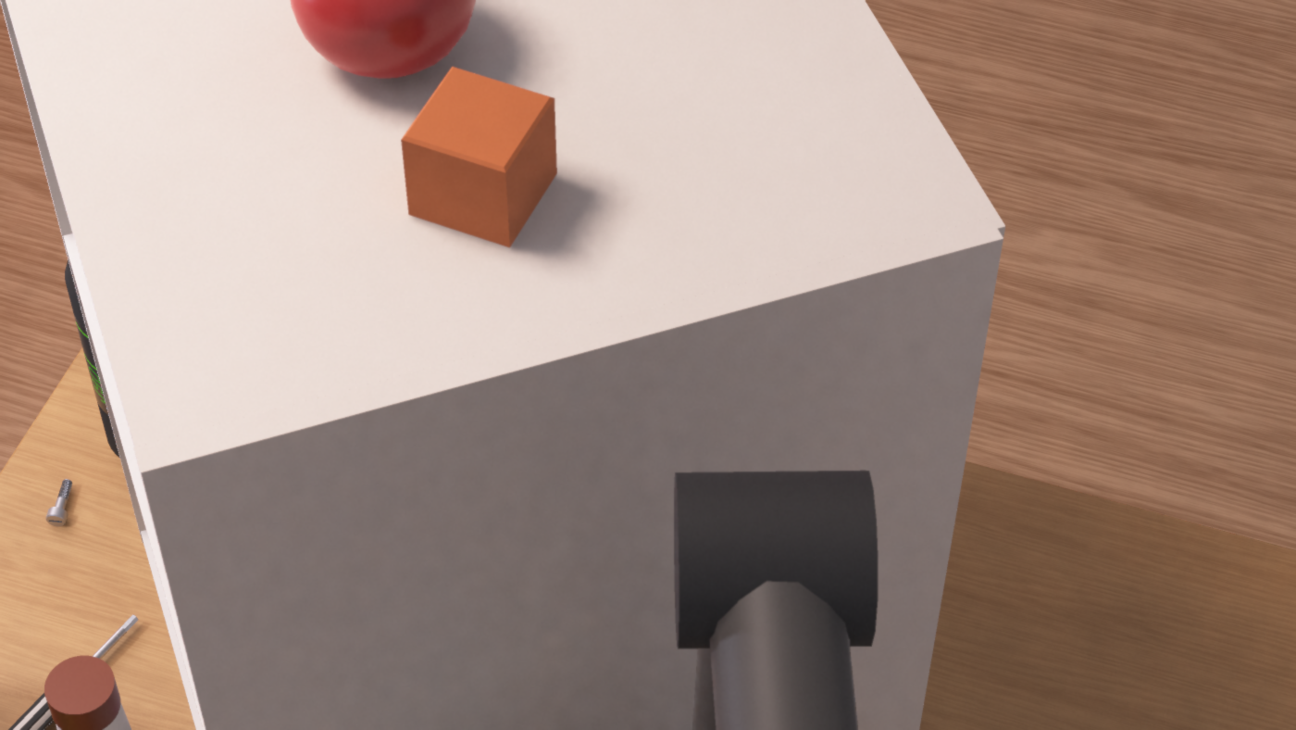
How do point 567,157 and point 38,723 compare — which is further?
point 38,723

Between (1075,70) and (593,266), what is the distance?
1.890 m

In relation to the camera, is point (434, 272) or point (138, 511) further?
point (138, 511)

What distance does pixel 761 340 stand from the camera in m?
0.850

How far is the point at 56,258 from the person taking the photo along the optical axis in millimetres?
2465

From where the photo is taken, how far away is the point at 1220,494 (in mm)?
2282

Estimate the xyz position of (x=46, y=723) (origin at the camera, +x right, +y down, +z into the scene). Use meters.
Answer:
(-0.320, 0.191, 1.295)

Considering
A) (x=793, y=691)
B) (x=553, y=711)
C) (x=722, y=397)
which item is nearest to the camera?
(x=793, y=691)

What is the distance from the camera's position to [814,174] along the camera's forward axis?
87.6 centimetres

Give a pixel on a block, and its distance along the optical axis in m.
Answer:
(479,156), 0.825 m

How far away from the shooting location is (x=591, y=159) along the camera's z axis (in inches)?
34.65

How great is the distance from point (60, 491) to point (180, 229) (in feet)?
1.895

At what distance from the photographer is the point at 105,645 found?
1.327 m

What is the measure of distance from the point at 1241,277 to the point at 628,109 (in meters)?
1.674

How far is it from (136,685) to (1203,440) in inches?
50.81

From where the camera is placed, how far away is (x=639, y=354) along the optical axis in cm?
83.2

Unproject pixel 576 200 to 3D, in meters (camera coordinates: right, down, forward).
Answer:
(-0.026, -0.058, 0.867)

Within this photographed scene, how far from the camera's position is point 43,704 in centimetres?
129.7
